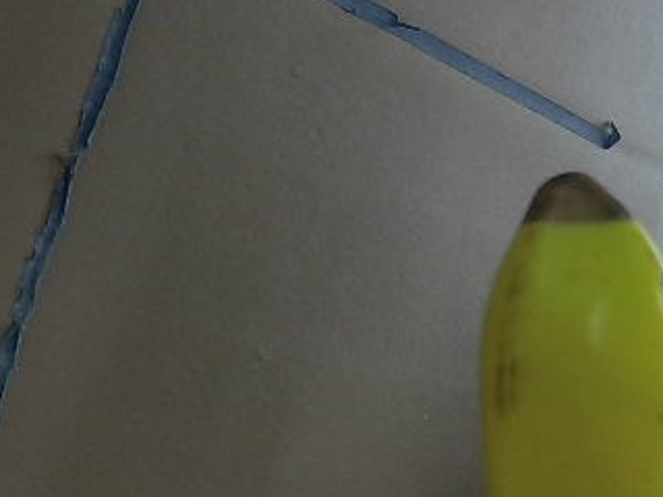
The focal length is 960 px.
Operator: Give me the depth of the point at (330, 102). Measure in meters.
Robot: 0.436
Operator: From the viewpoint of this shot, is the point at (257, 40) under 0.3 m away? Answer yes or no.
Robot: No
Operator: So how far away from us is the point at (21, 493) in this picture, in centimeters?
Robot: 37.8
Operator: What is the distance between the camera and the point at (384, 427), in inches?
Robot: 19.0
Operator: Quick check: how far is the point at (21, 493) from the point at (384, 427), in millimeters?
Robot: 174
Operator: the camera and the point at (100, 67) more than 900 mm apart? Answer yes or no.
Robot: No
